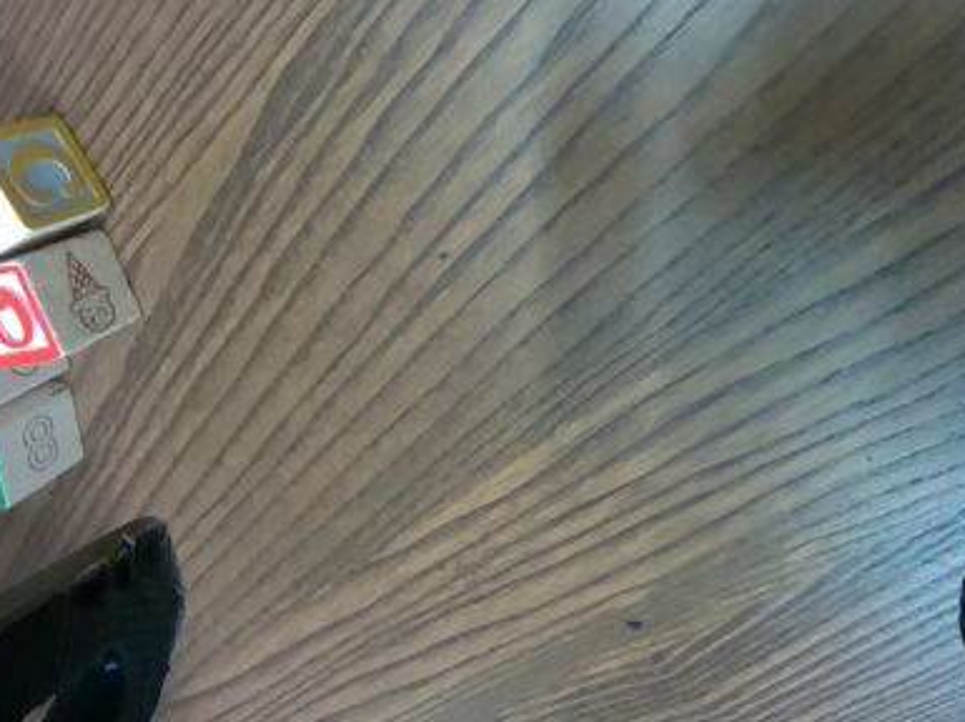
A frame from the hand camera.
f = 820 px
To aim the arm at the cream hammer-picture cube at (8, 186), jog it 14.8 centimeters left and 0.2 centimeters up.
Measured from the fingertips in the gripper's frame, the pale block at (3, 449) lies 17.6 centimeters left, 8.5 centimeters down and 13.1 centimeters forward.
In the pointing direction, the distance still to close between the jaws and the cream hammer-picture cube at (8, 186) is 13.0 centimeters.
